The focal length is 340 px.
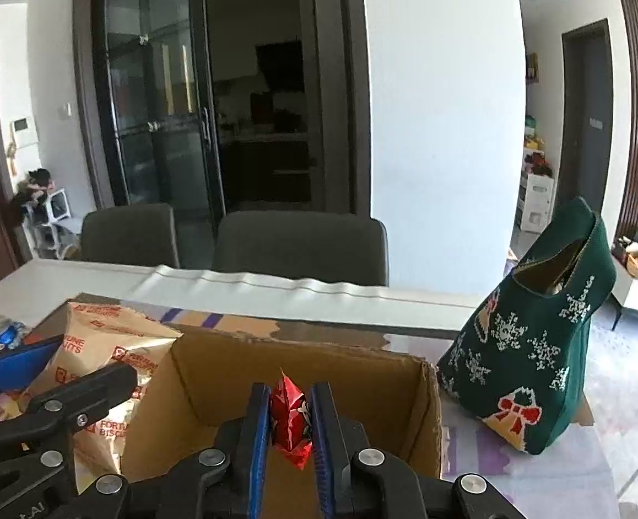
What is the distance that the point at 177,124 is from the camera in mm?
1519

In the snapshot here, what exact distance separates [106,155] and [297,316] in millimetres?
1767

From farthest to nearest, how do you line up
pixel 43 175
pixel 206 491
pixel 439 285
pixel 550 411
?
pixel 43 175 > pixel 439 285 > pixel 550 411 > pixel 206 491

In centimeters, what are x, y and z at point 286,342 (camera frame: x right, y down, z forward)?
(-2.5, 6.5, 25.8)

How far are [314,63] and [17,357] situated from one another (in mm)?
1584

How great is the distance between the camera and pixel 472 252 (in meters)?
1.325

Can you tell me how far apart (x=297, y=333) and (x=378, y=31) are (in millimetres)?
1127

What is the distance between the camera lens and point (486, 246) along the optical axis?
130.1 centimetres

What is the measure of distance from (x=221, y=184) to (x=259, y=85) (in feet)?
4.942

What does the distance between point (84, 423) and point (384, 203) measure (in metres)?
1.318

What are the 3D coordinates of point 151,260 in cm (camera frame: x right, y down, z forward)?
(-45.5, -0.6, 84.8)

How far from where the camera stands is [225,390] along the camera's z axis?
0.971ft

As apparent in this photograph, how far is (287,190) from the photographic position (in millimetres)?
2984

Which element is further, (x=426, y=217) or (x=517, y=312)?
(x=426, y=217)

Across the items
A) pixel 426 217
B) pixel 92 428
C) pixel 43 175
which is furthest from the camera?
pixel 43 175

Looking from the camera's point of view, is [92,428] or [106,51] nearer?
[92,428]

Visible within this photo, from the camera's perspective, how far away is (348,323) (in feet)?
1.757

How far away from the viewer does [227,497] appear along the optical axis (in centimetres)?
6.0

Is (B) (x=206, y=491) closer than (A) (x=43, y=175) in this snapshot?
Yes

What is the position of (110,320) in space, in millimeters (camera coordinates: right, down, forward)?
(-96, 26, 134)

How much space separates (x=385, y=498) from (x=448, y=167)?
4.314 feet

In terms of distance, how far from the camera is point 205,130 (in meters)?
1.459

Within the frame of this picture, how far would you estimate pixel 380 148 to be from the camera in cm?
123.7
